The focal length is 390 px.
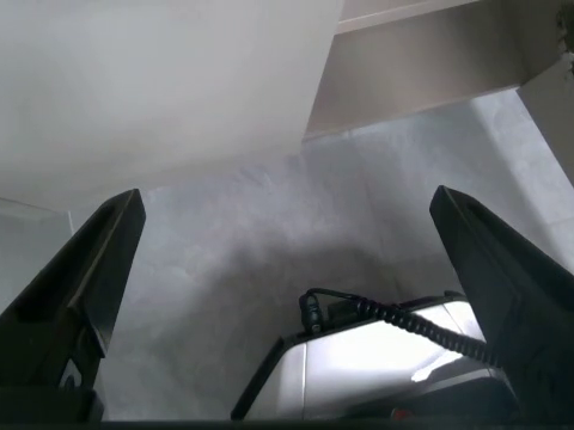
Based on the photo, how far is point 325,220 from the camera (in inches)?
28.41

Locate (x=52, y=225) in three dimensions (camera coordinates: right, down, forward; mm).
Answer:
(-392, 17, 623)

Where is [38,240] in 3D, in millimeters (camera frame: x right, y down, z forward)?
(-385, 40, 578)

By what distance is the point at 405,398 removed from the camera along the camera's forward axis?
0.487 m

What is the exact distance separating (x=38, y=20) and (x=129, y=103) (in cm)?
11.3

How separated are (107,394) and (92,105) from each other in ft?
1.888

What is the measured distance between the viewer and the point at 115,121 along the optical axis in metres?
0.334

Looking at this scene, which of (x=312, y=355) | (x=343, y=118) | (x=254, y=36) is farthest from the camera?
(x=343, y=118)

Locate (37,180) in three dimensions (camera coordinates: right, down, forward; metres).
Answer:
(-0.282, -0.039, 0.422)

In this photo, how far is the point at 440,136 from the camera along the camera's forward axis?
0.750 metres

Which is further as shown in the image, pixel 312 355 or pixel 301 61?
pixel 312 355

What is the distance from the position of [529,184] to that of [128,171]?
2.300 ft

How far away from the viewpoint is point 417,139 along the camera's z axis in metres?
0.747

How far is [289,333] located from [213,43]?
0.546 m

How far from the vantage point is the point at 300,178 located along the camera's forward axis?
0.724m

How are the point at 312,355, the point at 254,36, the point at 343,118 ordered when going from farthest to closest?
the point at 343,118, the point at 312,355, the point at 254,36

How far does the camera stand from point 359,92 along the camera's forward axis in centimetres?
61.0

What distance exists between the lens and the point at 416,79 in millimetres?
621

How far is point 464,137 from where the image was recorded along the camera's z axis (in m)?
0.753

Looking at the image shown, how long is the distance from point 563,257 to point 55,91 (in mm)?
842

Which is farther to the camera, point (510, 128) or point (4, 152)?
point (510, 128)

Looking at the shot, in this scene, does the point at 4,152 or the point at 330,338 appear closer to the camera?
the point at 4,152

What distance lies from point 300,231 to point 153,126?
0.395 meters
